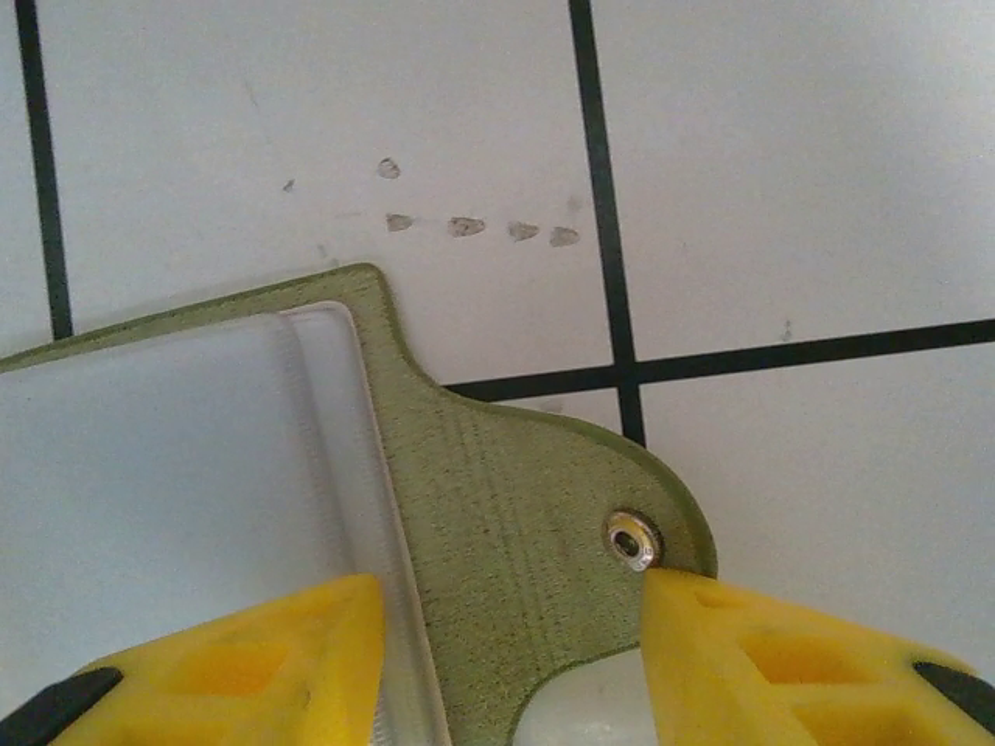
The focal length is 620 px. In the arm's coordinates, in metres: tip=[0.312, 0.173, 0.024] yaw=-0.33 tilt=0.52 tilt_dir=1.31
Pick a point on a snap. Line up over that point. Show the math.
Snap: pixel (630, 540)
Where the gripper would land: (512, 584)
Gap right in the picture ≈ 0.020 m
Gap up in the picture ≈ 0.007 m
Picture right, in the arm's axes = (cos(yaw), sin(yaw)) = (cos(-0.33), sin(-0.33)) = (0.946, -0.324)
Picture up, in the arm's axes = (-sin(yaw), cos(yaw)) = (0.324, 0.946)
Move = gap right * picture right + gap up * picture up = 0.020 * (0.946, -0.324) + 0.007 * (0.324, 0.946) = (0.021, 0.000) m
Goal = tip + move = (0.312, 0.173) + (0.021, 0.000) = (0.333, 0.173) m
Length of the move = sqrt(0.021^2 + 0.000^2) = 0.021 m
Lined up before the move (within 0.02 m)? 0.021 >= 0.02, so no
